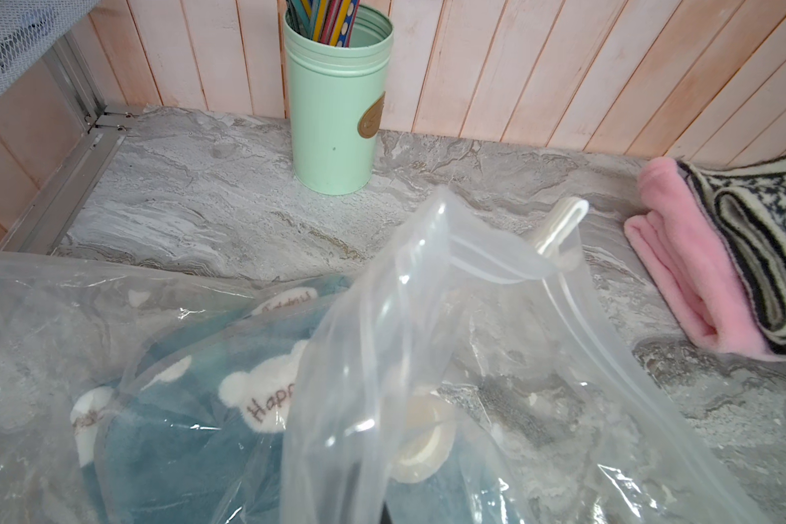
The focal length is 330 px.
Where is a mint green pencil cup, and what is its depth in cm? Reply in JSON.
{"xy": [334, 77], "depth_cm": 30.2}
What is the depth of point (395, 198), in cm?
40.9
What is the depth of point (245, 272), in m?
0.339
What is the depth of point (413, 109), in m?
0.484
